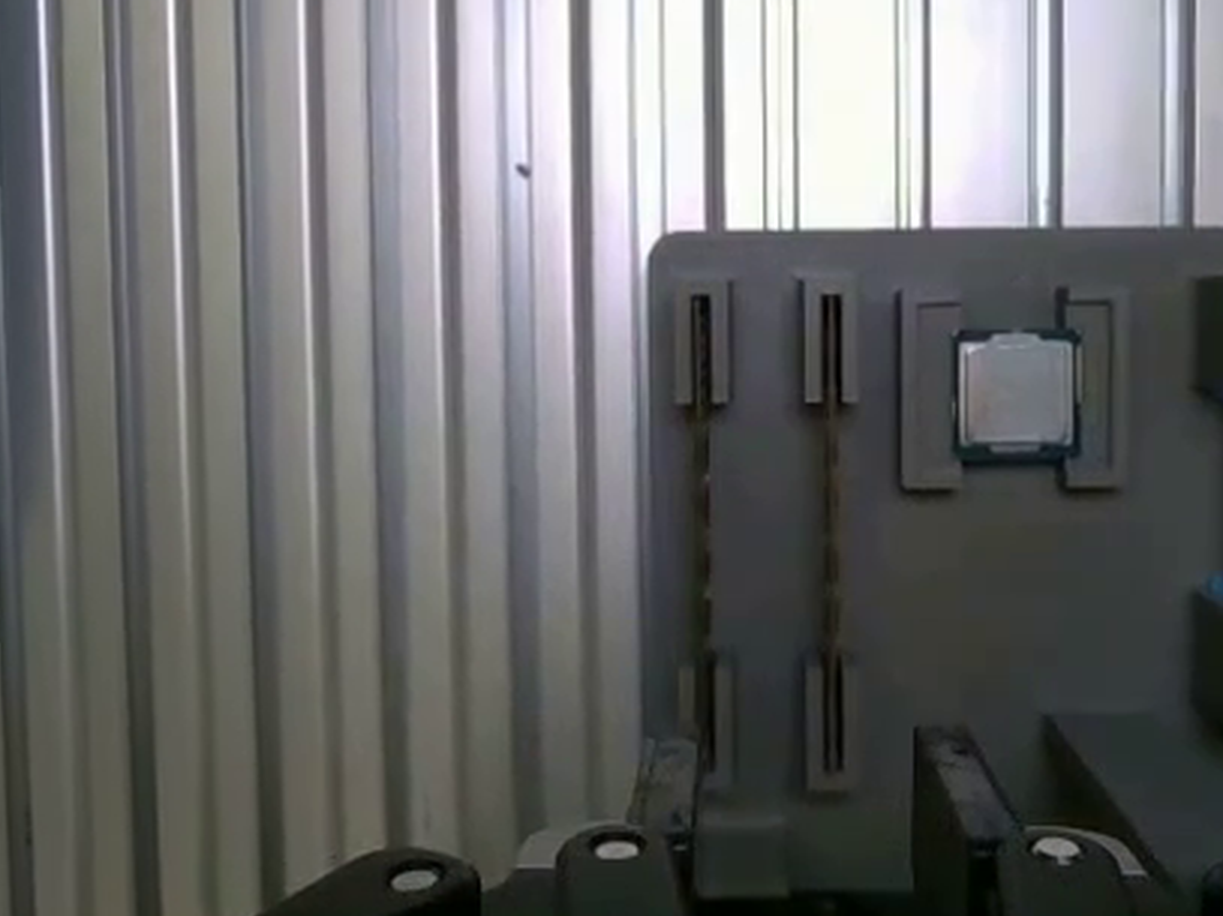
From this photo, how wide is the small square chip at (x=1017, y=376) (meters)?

0.035

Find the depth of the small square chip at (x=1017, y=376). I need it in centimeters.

33.5

